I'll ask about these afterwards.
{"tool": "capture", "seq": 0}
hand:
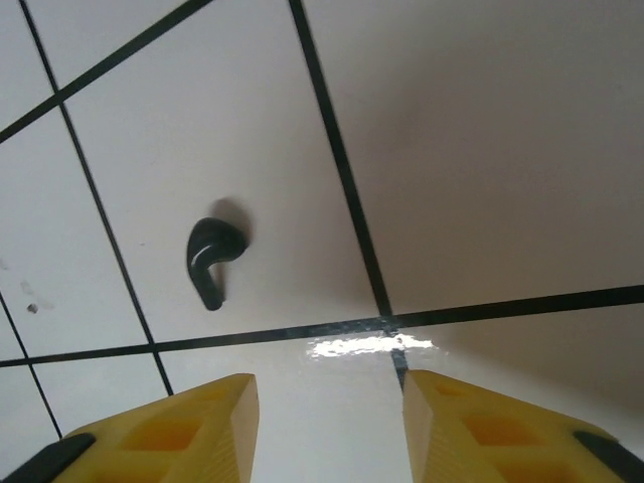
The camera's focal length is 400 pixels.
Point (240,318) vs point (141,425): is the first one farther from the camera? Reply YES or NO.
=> YES
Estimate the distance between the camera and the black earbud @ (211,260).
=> 11.9 cm
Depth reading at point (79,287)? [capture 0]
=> 16.8 cm
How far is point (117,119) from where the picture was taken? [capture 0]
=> 13.4 cm
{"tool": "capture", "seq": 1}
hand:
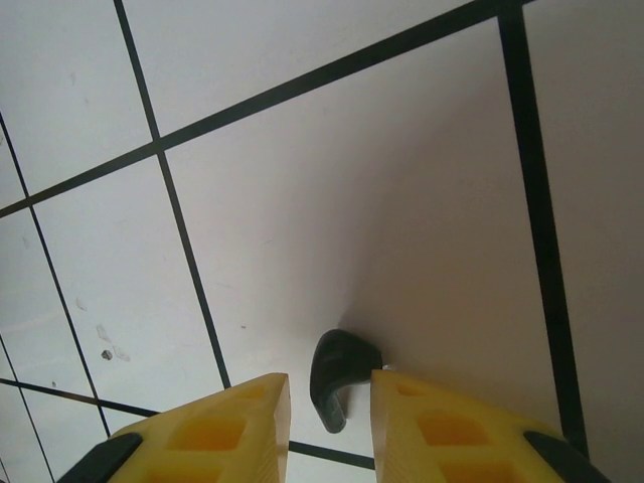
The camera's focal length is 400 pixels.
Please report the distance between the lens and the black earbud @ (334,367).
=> 9.3 cm
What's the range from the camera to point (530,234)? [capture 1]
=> 7.4 cm
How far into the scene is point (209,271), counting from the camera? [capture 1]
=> 12.4 cm
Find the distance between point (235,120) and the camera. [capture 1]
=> 10.4 cm
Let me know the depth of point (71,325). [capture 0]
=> 17.8 cm
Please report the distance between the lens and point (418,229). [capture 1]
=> 8.5 cm
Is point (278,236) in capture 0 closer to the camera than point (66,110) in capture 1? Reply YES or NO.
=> YES
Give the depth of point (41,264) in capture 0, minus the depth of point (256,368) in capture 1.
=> 5.3 cm
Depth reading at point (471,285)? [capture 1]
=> 8.2 cm
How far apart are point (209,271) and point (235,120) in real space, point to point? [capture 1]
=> 4.7 cm
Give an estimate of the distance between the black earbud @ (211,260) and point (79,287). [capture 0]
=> 8.7 cm
